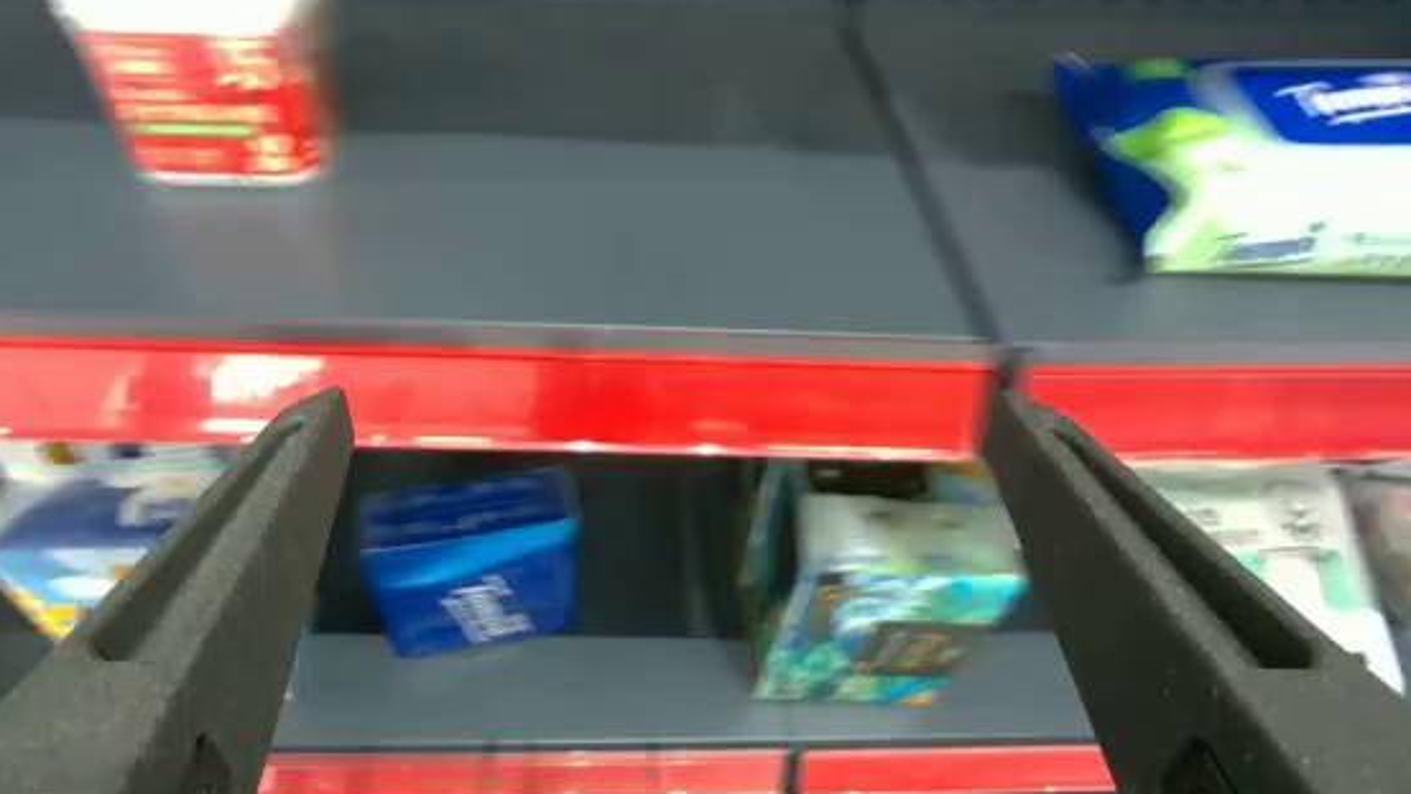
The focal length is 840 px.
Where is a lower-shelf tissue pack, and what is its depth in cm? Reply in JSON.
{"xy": [1259, 151], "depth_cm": 33.2}
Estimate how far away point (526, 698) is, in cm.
64.3
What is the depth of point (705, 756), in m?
0.630
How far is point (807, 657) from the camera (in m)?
0.590
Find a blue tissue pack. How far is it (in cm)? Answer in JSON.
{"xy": [465, 545], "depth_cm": 55.8}
